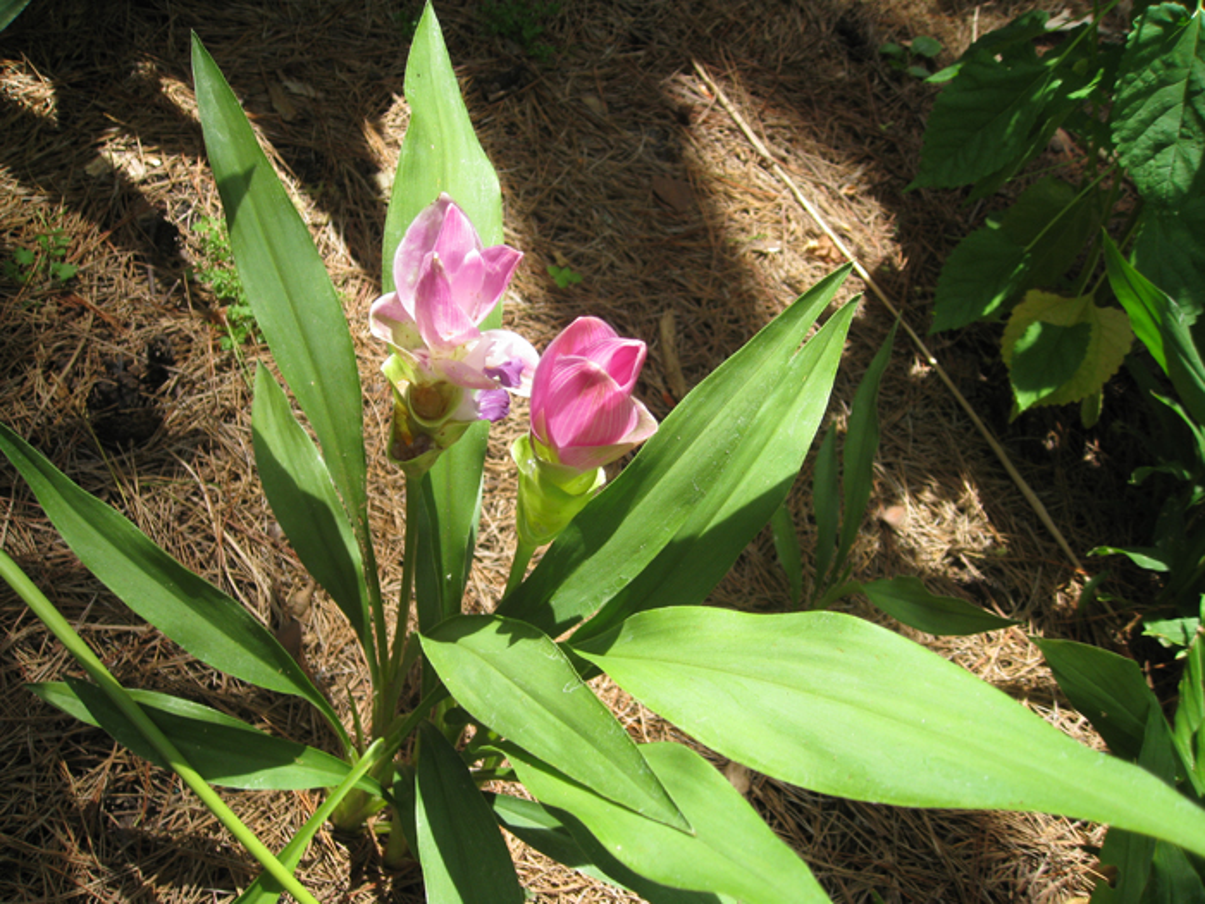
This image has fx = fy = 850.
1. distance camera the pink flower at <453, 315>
approximately 39.4cm
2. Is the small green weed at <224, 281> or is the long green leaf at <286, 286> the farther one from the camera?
the small green weed
